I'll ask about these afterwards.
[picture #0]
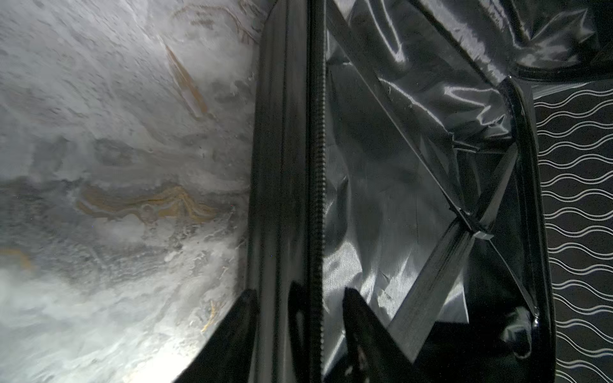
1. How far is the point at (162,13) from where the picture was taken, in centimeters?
~14.6 cm
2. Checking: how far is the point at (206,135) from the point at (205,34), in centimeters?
~7.2 cm
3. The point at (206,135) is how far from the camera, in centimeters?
~15.7 cm
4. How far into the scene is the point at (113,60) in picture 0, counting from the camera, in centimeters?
~13.0 cm
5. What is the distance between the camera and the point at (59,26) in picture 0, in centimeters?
~11.8 cm
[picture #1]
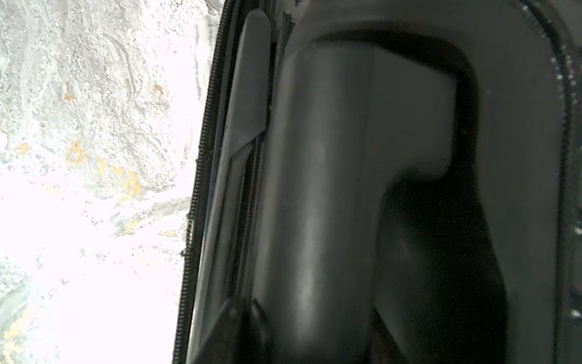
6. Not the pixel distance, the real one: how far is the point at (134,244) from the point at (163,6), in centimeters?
~17.9 cm
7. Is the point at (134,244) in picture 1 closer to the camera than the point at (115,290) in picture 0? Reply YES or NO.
NO
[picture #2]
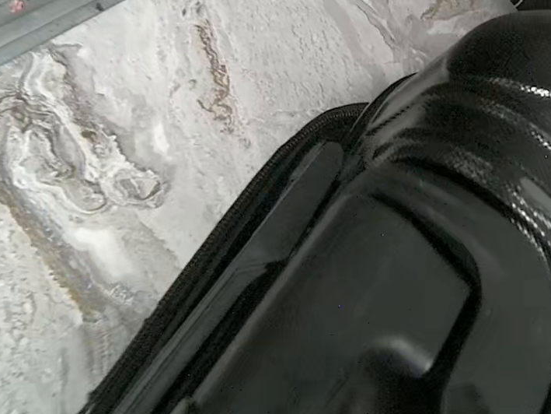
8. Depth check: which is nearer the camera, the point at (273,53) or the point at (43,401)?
the point at (43,401)
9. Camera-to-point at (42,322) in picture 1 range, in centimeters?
~24.9 cm
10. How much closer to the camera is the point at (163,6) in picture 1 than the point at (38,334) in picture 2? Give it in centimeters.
5.6 cm
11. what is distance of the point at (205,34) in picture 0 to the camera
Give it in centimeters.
~16.1 cm
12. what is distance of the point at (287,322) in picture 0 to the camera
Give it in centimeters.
~8.6 cm
